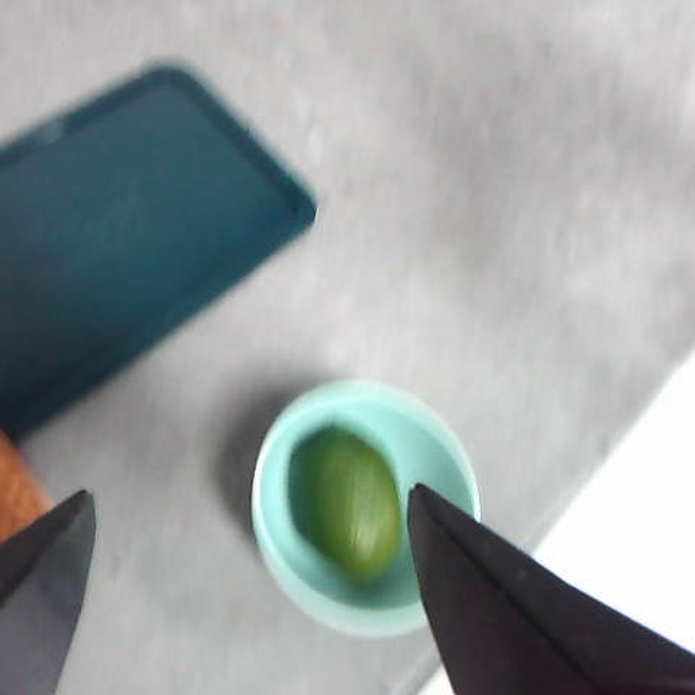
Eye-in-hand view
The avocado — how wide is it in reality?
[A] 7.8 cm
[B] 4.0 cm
A
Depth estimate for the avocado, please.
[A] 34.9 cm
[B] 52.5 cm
A
